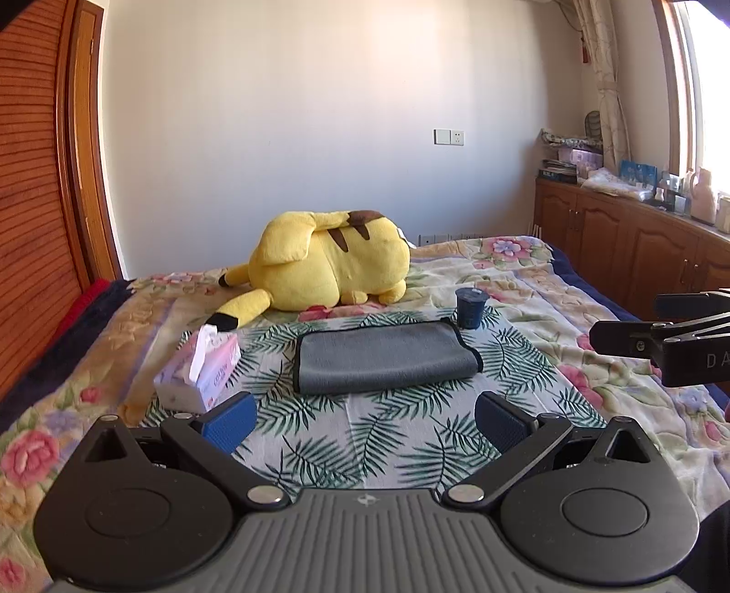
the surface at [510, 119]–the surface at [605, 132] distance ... 0.56 m
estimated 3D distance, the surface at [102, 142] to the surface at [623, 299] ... 2.72 m
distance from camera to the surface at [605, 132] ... 1.29 m
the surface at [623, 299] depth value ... 1.21 m
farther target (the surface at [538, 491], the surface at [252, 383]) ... the surface at [252, 383]
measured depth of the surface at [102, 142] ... 1.22 m
